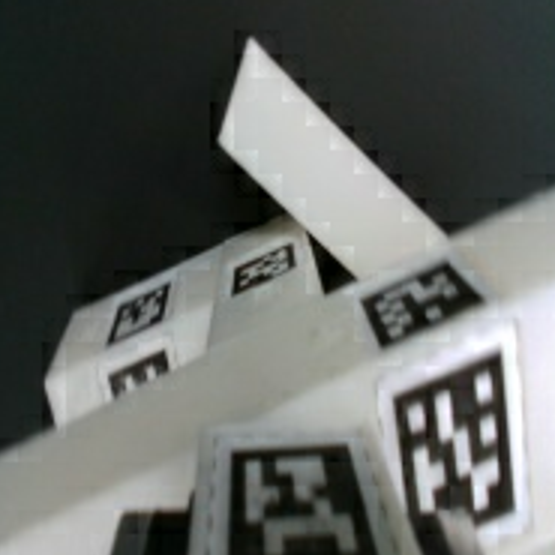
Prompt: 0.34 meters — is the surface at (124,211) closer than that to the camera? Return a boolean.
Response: True

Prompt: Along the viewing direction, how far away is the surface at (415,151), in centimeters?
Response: 18.3 centimeters

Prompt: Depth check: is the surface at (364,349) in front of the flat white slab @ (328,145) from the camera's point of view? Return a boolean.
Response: True

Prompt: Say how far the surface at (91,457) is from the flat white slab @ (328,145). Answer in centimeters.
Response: 8.7 centimeters

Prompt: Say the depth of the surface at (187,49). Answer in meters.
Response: 0.175 meters

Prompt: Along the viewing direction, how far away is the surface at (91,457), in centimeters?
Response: 10.8 centimeters

